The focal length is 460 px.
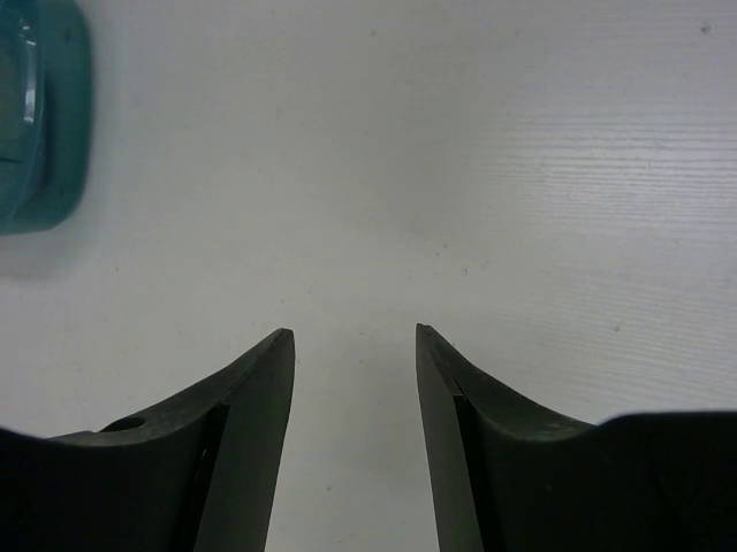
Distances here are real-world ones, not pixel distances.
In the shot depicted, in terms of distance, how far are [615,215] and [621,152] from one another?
0.033m

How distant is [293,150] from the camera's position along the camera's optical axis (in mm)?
301

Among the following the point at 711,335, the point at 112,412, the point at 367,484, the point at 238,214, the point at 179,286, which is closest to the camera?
the point at 711,335

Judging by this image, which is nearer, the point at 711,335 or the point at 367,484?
the point at 711,335

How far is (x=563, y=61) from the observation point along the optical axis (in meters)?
0.243

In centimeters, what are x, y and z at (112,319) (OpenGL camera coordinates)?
(-20.8, -3.2, -36.4)

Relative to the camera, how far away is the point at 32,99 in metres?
0.299

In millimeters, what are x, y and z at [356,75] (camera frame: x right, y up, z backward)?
(-9, 128, -284)

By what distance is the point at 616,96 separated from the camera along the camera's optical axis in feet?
0.769

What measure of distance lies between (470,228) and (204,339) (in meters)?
0.206

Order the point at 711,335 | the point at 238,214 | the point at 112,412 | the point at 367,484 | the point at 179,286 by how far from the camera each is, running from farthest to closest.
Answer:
the point at 112,412, the point at 179,286, the point at 238,214, the point at 367,484, the point at 711,335

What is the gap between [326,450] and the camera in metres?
0.300

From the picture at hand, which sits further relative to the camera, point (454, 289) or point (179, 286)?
point (179, 286)

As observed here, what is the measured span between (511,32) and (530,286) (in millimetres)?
142

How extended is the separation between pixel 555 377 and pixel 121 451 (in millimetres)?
241

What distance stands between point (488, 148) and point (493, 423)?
216mm

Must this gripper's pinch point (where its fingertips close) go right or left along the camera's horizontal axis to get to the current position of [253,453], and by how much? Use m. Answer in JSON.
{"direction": "left", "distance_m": 0.020}

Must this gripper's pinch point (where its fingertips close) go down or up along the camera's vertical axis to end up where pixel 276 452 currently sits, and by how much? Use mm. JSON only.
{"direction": "down", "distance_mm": 27}

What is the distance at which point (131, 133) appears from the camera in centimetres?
35.0

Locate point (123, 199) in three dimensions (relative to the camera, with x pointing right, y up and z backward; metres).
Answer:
(-0.194, 0.063, -0.355)

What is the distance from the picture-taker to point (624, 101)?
23.3 cm

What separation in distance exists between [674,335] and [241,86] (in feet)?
1.002

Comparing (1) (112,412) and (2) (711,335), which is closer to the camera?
(2) (711,335)

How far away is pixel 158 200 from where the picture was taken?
34.3cm

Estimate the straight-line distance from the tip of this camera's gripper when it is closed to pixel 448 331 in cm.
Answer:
13.0

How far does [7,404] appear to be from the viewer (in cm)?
41.5

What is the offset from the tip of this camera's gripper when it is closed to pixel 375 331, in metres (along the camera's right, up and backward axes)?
(0.008, -0.014, -0.136)
